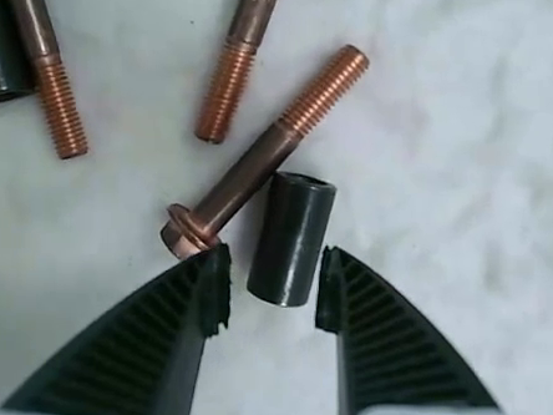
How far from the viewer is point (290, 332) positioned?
173 mm

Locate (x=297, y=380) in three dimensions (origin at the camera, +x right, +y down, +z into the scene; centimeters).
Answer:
(0.6, 5.3, 17.6)

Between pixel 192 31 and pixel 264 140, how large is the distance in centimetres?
3.7

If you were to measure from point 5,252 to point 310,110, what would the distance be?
10.4cm

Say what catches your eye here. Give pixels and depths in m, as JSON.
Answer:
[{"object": "loose bolt", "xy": [262, 156], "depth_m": 0.153}]

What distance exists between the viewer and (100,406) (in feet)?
0.28

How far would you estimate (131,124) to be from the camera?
0.534 ft

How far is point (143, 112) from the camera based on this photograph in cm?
16.2

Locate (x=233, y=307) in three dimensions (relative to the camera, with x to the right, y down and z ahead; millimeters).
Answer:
(-13, 30, 173)

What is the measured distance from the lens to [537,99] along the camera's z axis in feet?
0.51

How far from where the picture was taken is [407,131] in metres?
0.16

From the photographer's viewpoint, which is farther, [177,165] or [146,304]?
[177,165]

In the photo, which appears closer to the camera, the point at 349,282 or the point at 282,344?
the point at 349,282

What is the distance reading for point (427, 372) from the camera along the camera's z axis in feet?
0.30

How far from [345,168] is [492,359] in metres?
0.07

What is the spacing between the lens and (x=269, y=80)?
157 millimetres

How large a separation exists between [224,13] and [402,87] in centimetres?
5.4
